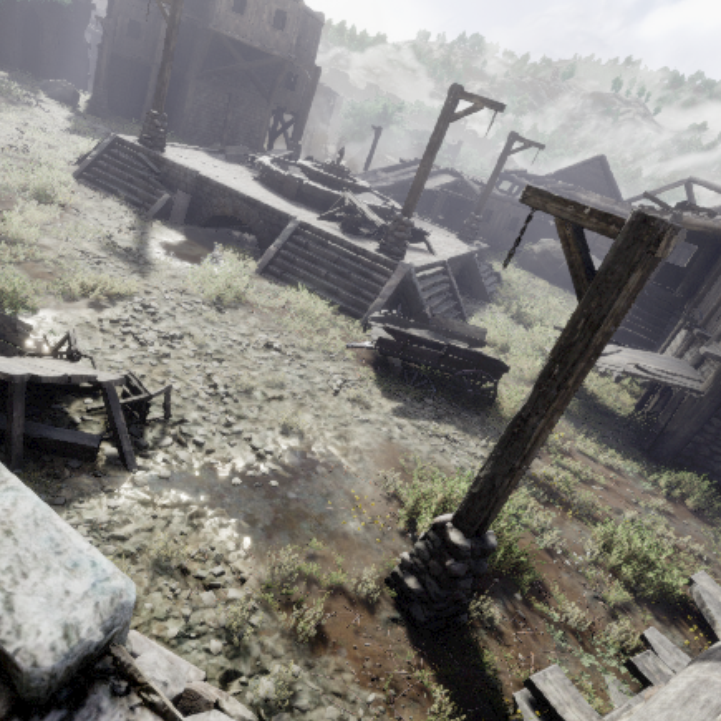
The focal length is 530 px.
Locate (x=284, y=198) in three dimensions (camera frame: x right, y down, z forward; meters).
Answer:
(-2.84, -5.86, 19.06)

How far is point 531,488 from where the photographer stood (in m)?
10.1

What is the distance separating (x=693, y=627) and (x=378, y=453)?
514cm

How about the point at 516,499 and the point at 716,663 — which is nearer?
the point at 716,663

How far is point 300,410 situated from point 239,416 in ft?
4.25

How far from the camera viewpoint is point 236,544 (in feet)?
20.2

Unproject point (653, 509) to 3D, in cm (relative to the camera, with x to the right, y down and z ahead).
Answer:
(566, 293, 1107)

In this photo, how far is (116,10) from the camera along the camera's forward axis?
2997cm

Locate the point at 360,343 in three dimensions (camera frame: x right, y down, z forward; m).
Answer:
(-0.07, -0.39, 12.74)

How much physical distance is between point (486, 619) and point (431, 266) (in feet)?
40.6

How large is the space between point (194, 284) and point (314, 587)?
854 centimetres

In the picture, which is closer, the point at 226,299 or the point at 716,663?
the point at 716,663

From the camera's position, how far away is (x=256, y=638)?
17.1ft

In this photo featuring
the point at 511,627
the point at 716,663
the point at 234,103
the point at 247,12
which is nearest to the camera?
the point at 716,663

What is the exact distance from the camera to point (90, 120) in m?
28.6

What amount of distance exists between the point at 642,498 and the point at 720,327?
648 centimetres

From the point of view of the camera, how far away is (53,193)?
596 inches

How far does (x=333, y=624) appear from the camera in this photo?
574 cm

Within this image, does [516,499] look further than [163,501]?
Yes

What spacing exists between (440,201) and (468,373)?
24.4 m

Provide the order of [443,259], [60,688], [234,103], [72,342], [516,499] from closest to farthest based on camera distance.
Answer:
[60,688] < [72,342] < [516,499] < [443,259] < [234,103]

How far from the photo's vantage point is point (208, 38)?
1146 inches

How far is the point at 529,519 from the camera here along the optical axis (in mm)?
8869
